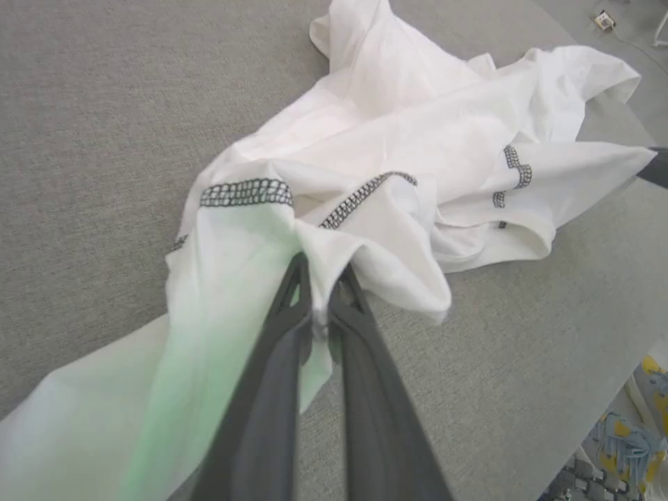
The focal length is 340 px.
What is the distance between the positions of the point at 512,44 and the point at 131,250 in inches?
18.93

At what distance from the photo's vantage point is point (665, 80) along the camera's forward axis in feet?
5.960

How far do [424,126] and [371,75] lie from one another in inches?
2.00

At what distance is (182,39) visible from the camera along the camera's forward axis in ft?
0.680

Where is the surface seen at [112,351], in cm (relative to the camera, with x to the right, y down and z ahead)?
(-9.1, 4.1, 13.4)

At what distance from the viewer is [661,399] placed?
2.352 feet

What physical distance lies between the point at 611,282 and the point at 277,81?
32.5cm

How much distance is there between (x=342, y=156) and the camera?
0.607 feet

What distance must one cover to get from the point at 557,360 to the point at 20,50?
1.276ft

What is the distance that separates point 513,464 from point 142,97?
1.014 ft

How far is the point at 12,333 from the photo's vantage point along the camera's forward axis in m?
0.125

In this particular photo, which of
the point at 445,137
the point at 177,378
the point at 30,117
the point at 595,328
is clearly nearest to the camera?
the point at 177,378

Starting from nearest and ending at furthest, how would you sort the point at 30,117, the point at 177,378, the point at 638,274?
1. the point at 177,378
2. the point at 30,117
3. the point at 638,274

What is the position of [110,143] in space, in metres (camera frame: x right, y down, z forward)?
(-0.115, -0.055, 0.164)

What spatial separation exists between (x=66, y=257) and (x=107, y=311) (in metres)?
0.031

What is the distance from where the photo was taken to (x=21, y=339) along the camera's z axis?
0.126 metres

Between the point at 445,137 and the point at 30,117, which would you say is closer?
the point at 30,117

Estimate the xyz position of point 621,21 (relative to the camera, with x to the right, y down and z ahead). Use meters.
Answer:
(1.635, -1.296, 1.896)

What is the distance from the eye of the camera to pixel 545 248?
9.60 inches

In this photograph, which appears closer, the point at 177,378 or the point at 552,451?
the point at 177,378

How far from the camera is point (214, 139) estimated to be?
188 mm

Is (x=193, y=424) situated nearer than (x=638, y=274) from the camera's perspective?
Yes

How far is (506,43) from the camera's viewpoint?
0.410 m
